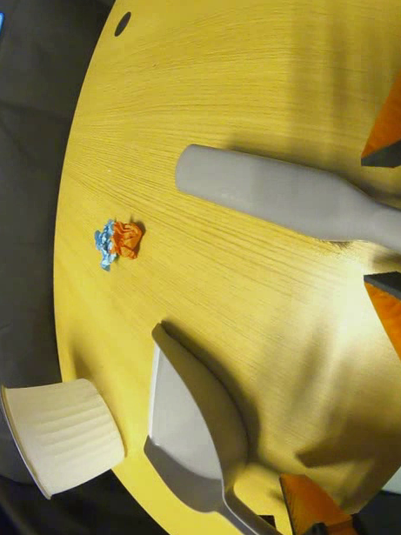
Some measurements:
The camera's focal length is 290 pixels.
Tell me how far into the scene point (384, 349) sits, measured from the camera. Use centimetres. 14.6 centimeters
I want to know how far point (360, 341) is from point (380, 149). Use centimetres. 13.0 centimeters
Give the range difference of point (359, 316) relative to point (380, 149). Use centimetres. 6.5 centimeters
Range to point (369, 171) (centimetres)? 14.3 centimeters
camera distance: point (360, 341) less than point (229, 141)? yes
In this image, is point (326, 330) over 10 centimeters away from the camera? yes
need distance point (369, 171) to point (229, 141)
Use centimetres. 13.6 centimeters
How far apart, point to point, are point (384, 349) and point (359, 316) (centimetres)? 3.3 centimeters
